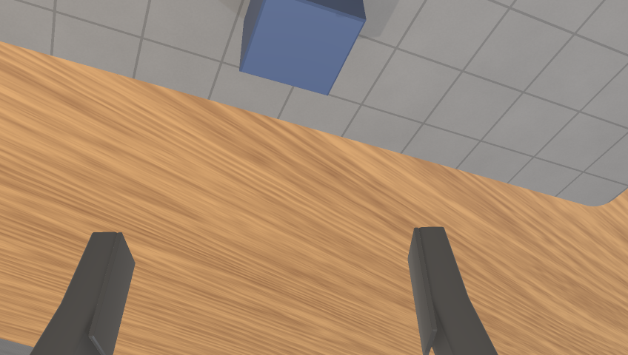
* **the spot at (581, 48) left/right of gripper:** right
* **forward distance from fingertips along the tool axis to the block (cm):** 9
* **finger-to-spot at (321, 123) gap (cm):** 15
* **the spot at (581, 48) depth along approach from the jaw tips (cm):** 13
